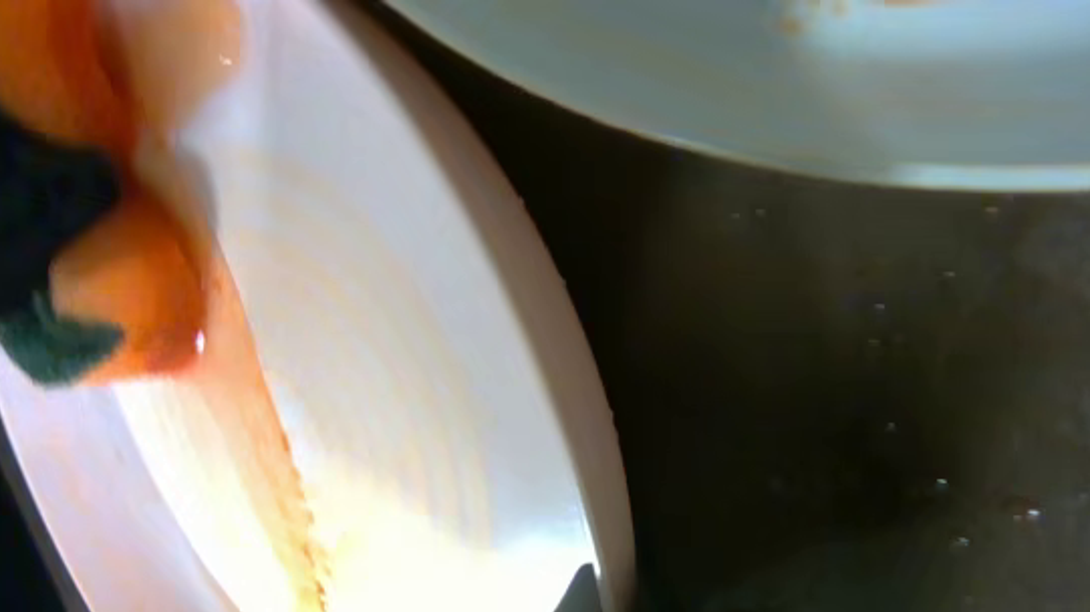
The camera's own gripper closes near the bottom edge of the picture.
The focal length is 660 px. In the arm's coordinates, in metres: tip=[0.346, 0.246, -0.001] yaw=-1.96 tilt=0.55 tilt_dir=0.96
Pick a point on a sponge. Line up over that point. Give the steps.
Sponge: pixel (83, 282)
Spot straight below the gripper: (643, 573)
Gap right in the image ≈ -0.116 m
Gap up in the image ≈ 0.037 m
Image right, in the arm's axes = (cos(yaw), sin(yaw)) = (cos(-1.96), sin(-1.96)) = (-0.379, -0.925)
Image up, in the arm's axes = (-sin(yaw), cos(yaw)) = (0.925, -0.379)
Move = gap right × image right + gap up × image up = -0.116 × (-0.379, -0.925) + 0.037 × (0.925, -0.379) = (0.078, 0.093) m
New position = tip + move = (0.346, 0.246) + (0.078, 0.093) = (0.424, 0.339) m
Distance to move = √(0.078² + 0.093²) = 0.121 m
Already lined up (within 0.02 m)? 0.121 ≥ 0.02, so no
